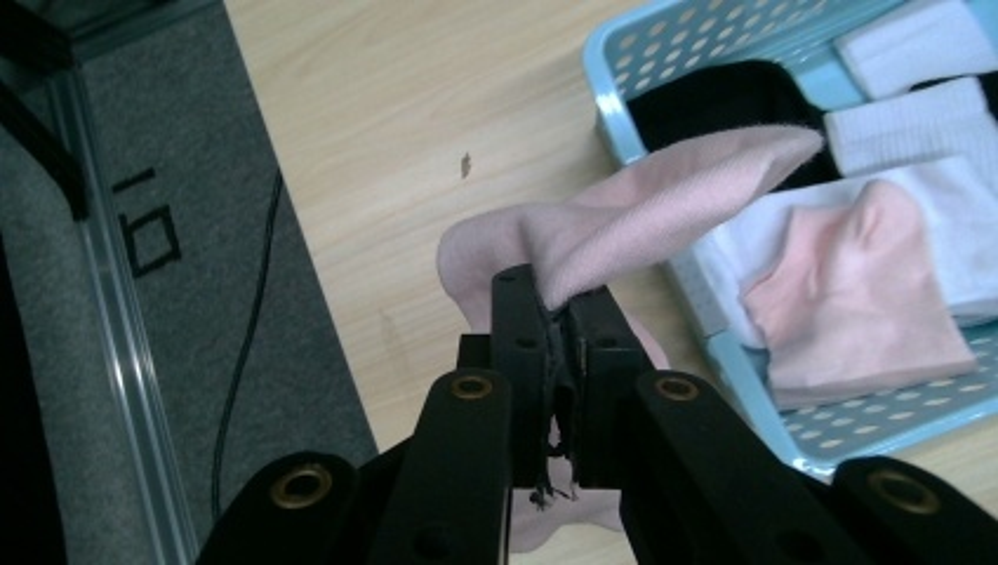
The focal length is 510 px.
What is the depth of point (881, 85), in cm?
28.5
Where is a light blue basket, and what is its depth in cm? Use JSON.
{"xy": [674, 38], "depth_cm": 25.6}
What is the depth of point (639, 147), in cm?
22.0
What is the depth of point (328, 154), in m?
0.328
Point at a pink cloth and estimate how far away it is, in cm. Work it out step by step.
Location: (846, 309)
Edges: (816, 209), (878, 389)
Size in pixels = √((878 − 816)² + (389 − 209)²) = 190 px
Real size ≈ 9.4 cm
Distance from the camera = focal length × real size / size in pixels = 510 × 9.4 / 190 = 25.2 cm
